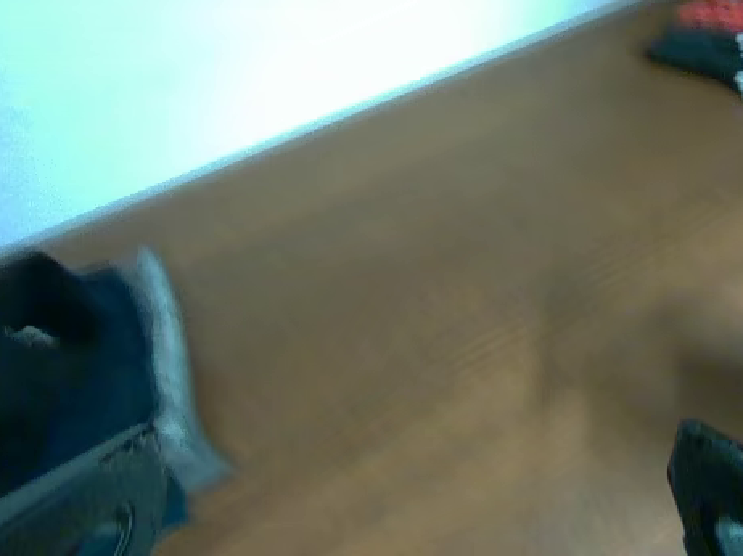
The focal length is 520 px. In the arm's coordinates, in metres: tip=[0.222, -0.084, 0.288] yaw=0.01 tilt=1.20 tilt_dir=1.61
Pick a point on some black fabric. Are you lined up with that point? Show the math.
Black fabric: at (18, 402)
Going straight down, the gripper lands: below the picture
Error right in the picture ≈ -0.290 m
Error up in the picture ≈ 0.130 m
Picture right, in the arm's axes = (cos(yaw), sin(yaw)) = (cos(0.01), sin(0.01)) = (1.000, 0.010)
Picture up, in the arm's axes = (-sin(yaw), cos(yaw)) = (-0.010, 1.000)
Move = error right × picture right + error up × picture up = -0.290 × (1.000, 0.010) + 0.130 × (-0.010, 1.000) = (-0.291, 0.127) m
Target = tip + move = (0.222, -0.084) + (-0.291, 0.127) = (-0.069, 0.043) m
Distance to move = √((-0.291)² + 0.127²) = 0.318 m
Lined up (within 0.02 m)? 0.318 ≥ 0.02, so no
